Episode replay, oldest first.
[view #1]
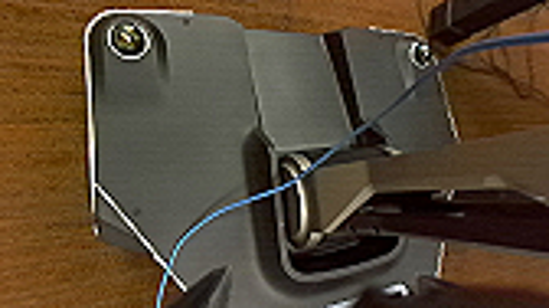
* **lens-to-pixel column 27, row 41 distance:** 52.8cm
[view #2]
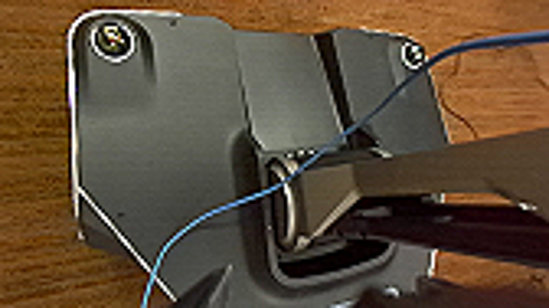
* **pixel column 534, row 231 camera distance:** 16.1cm
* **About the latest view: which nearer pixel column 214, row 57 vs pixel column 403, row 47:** pixel column 214, row 57
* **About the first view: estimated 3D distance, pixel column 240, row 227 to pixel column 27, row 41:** 51.4cm
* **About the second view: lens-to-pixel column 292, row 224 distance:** 34.2cm
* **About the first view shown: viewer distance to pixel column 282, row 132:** 48.4cm
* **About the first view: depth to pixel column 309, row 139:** 50.0cm
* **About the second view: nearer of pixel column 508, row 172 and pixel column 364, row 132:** pixel column 508, row 172
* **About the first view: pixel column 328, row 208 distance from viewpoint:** 32.5cm
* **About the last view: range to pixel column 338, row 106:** 54.0cm
